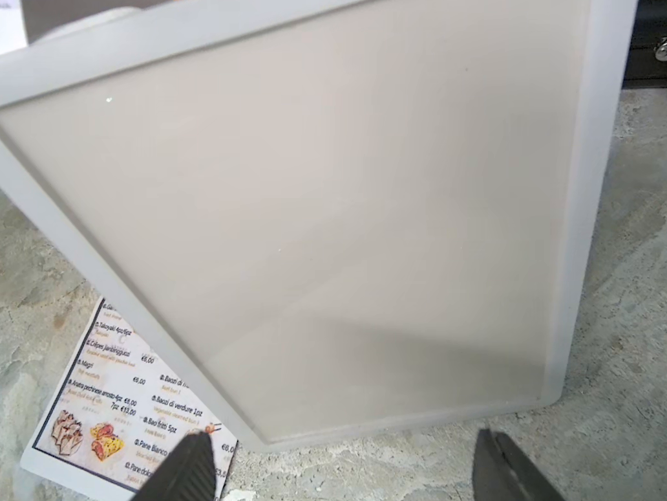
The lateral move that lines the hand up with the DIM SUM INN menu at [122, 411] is 13.3 cm to the left.
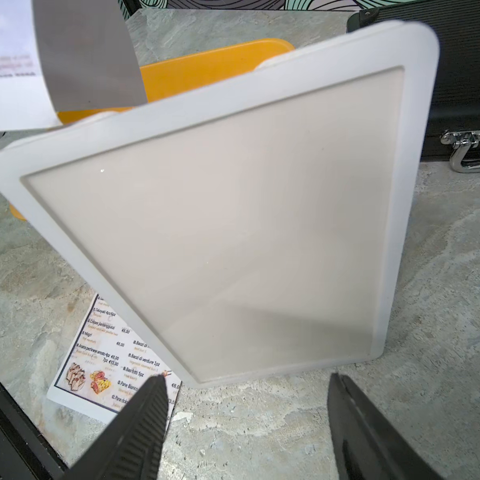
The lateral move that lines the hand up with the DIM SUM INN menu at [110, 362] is 13.2 cm to the left.
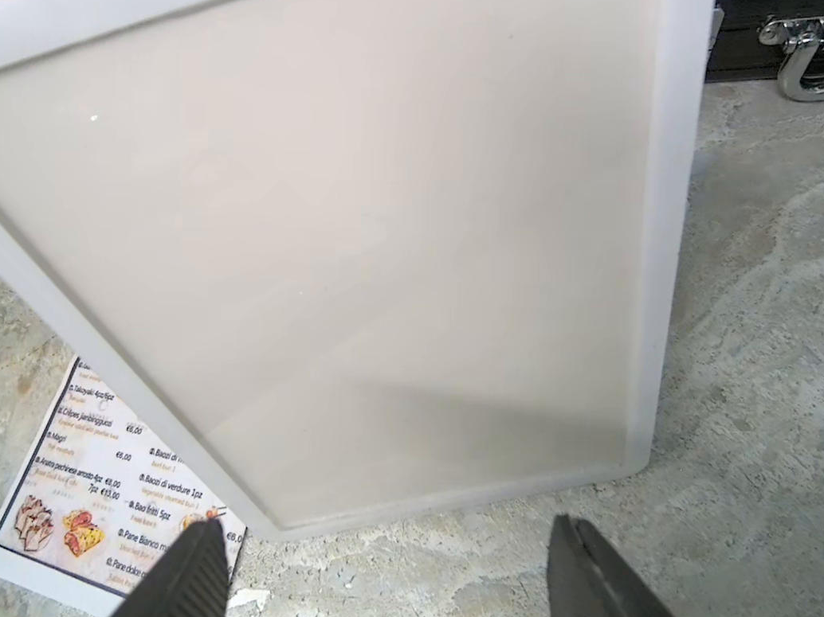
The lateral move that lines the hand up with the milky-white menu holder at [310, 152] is 1.4 cm to the left.
